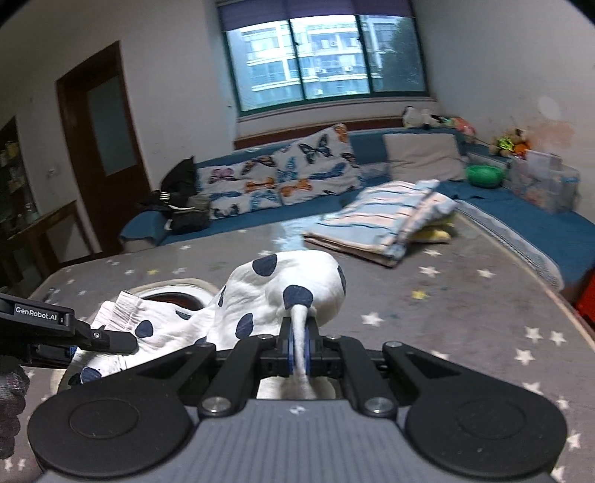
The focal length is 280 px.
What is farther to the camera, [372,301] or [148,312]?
[372,301]

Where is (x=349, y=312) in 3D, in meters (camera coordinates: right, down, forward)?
(0.066, 0.069, 0.333)

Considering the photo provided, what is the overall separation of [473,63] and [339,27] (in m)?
1.43

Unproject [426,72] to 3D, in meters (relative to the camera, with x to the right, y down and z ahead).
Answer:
(1.451, -2.057, 2.324)

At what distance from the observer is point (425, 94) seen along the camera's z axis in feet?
8.03

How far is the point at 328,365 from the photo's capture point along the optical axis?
0.283 ft

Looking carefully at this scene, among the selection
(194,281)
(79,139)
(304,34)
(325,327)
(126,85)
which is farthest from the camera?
(304,34)

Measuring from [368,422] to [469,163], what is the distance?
237.2 cm

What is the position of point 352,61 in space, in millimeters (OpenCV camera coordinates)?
(586, -2057, 2337)

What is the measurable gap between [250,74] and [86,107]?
69.68 inches

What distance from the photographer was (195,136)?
2.01 meters

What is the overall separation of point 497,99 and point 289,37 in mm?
2076

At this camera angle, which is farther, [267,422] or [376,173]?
[376,173]

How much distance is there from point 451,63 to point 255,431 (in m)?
2.96

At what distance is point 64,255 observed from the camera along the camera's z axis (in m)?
2.40

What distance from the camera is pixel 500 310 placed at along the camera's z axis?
27.1 cm

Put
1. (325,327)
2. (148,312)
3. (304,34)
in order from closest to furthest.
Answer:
(148,312) → (325,327) → (304,34)

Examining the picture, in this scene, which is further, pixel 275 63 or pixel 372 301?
pixel 275 63

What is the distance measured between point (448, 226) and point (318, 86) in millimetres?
2632

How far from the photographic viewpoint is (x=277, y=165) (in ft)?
6.18

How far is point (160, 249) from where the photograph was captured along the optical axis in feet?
2.11

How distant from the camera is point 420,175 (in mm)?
1792

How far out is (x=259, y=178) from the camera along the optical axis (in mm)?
1891
